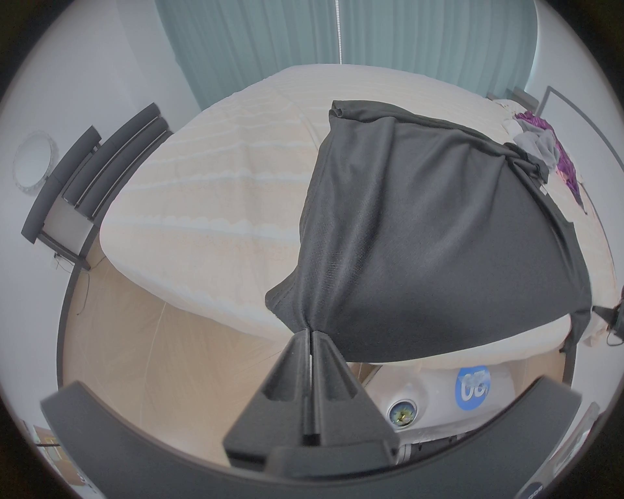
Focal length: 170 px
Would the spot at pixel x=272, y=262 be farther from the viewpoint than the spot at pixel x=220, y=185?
No.

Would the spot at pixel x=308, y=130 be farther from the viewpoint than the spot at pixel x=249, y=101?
No.

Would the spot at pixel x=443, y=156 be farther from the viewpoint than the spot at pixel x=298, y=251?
Yes.

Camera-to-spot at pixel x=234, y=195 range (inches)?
About 7.0 inches from the camera.

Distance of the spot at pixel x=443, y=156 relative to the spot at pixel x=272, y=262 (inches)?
~9.9 inches

